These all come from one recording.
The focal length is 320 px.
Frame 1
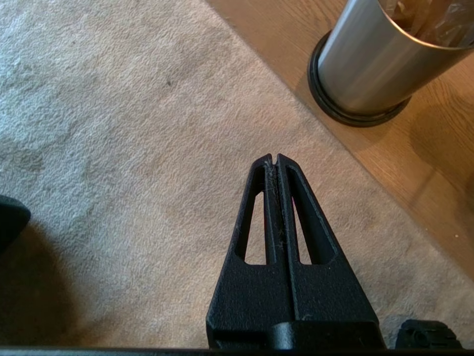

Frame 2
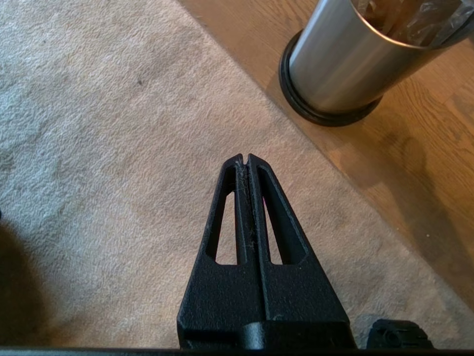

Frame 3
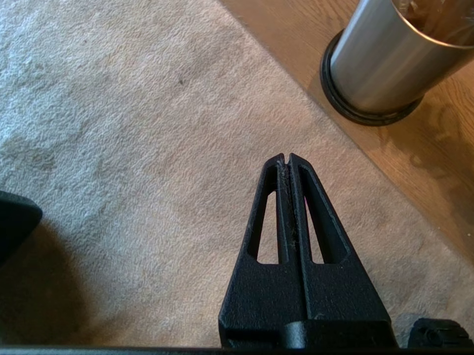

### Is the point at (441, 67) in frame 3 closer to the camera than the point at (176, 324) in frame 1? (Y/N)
Y

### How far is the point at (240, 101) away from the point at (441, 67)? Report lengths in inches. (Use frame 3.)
15.1 inches

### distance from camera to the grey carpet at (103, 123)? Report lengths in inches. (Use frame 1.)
27.3 inches

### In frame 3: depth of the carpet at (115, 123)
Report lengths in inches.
27.7 inches

